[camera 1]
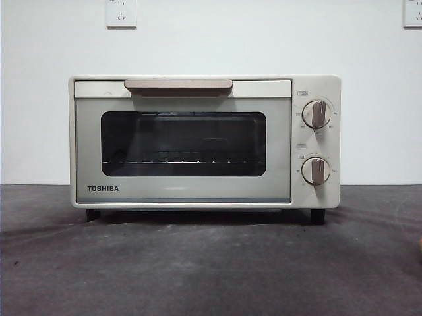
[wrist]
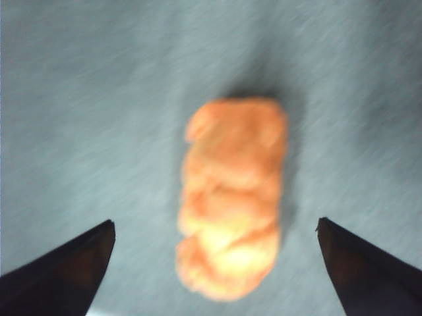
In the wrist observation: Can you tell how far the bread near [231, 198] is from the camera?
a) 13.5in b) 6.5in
b

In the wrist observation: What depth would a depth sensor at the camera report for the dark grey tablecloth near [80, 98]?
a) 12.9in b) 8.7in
b

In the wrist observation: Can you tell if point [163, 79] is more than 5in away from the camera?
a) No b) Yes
b

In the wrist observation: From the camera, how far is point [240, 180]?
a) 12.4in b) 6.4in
b

